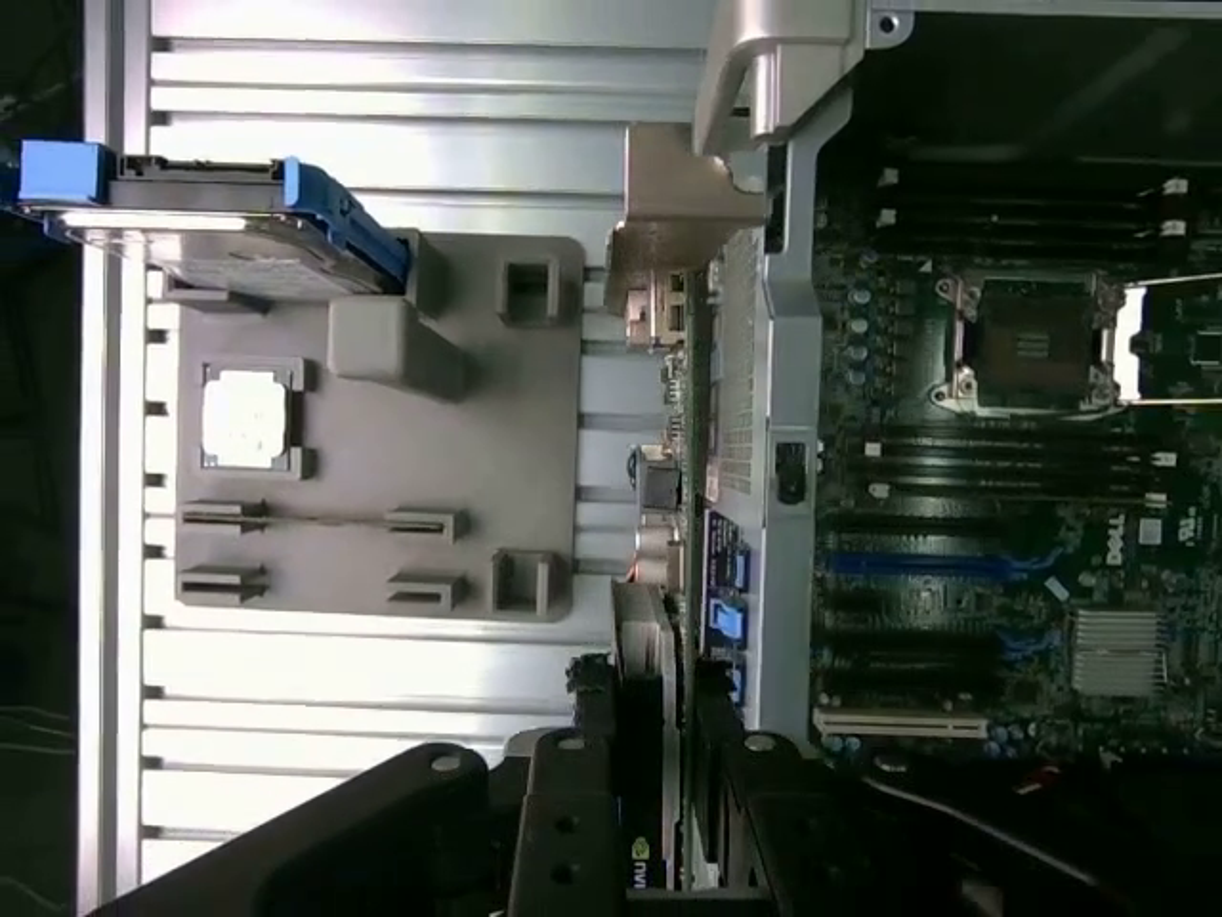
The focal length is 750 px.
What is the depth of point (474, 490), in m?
0.41
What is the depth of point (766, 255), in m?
0.26
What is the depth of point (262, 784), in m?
0.42
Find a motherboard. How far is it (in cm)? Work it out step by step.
Position in the image: (1016, 591)
Opposite edges: (1016, 167), (1016, 755)
Size in the image = 755 - 167 = 588 px
Real size ≈ 30.6 cm
Depth = focal length * real size / size in the image = 750 * 30.6 / 588 = 39.0 cm
